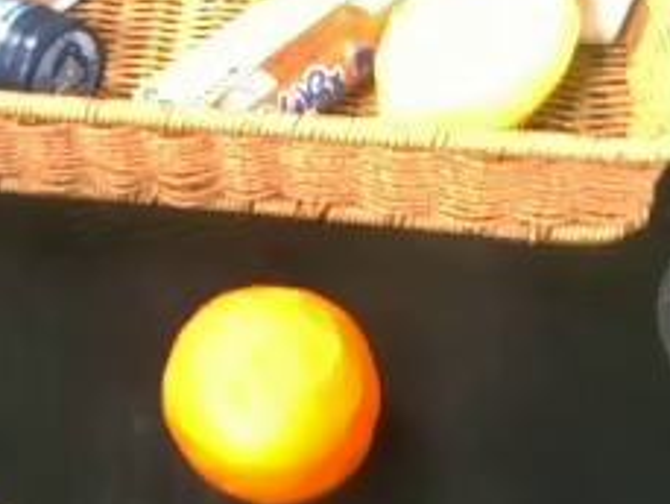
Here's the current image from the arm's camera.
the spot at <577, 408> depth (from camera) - 13.9 inches
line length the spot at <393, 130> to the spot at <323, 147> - 1.0 inches
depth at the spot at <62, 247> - 15.0 inches
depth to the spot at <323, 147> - 13.5 inches
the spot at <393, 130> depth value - 13.1 inches
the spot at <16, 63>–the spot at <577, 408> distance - 9.7 inches
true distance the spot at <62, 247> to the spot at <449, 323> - 6.2 inches
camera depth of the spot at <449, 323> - 14.5 inches
